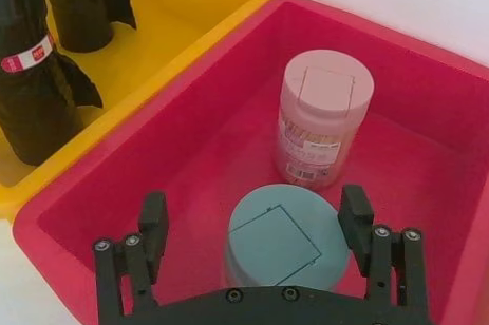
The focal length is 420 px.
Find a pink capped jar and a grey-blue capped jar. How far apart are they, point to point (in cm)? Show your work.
Pink capped jar: pixel (324, 119), depth ≈ 22.0 cm
Grey-blue capped jar: pixel (289, 245), depth ≈ 14.9 cm
Difference across the image ≈ 5.2 cm
Depth difference = 22.0 - 14.9 = 7.1 cm
Total distance = sqrt(difference across the image^2 + depth difference^2) = sqrt(5.2^2 + 7.1^2) = 8.8 cm
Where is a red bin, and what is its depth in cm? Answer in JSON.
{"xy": [401, 39], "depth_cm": 28.1}
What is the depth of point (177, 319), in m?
0.106
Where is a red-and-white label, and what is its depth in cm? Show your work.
Pixel: (26, 54)
Edge pixels: (3, 70), (52, 45)
Size in the image = sqrt((52 - 3)^2 + (70 - 45)^2) = 55 px
Real size ≈ 2.8 cm
Distance from the camera = focal length * real size / size in the image = 420 * 2.8 / 55 = 21.4 cm
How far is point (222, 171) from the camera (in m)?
0.281
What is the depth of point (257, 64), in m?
0.308
